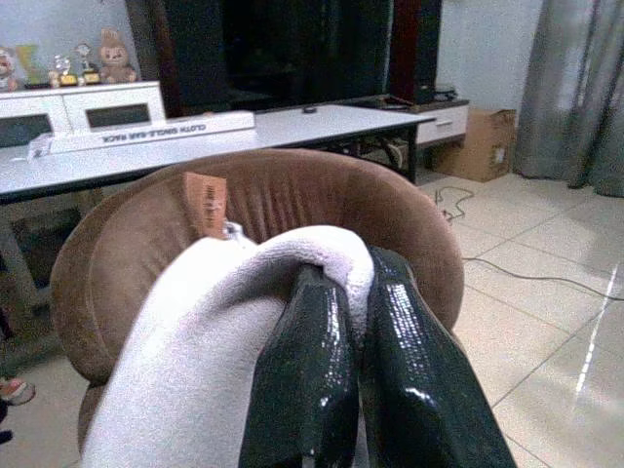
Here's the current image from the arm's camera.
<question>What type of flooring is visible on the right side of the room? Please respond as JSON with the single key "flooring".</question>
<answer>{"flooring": "light-coloured tiles"}</answer>
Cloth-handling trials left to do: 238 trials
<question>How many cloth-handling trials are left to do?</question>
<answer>There are 238 trials left to do.</answer>
<question>Tell me the distance from the viewpoint to pixel 134,144. (Unit: inches) Answer in JSON.</question>
<answer>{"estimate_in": 51.7}</answer>
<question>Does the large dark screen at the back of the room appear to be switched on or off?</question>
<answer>Switched off</answer>
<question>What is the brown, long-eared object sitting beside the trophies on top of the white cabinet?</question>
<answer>It is a plush toy.</answer>
